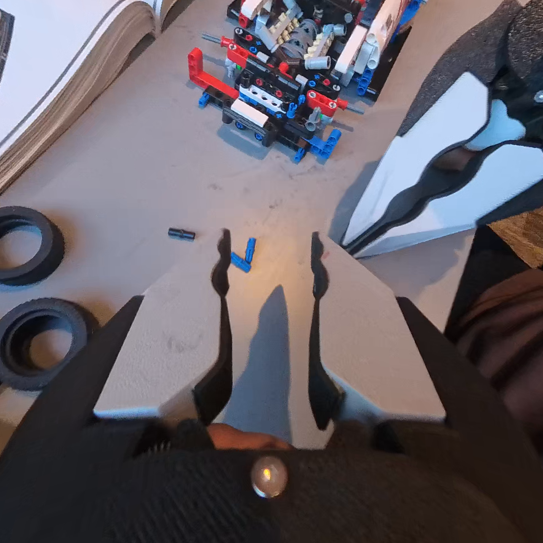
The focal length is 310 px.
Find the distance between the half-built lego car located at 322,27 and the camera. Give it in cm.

22.4 centimetres

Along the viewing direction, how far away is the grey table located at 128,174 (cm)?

19.9 centimetres

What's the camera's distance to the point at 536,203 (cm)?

14.9 centimetres

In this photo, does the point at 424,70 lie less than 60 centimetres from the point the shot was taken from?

Yes

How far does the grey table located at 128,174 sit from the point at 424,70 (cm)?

27.6 centimetres

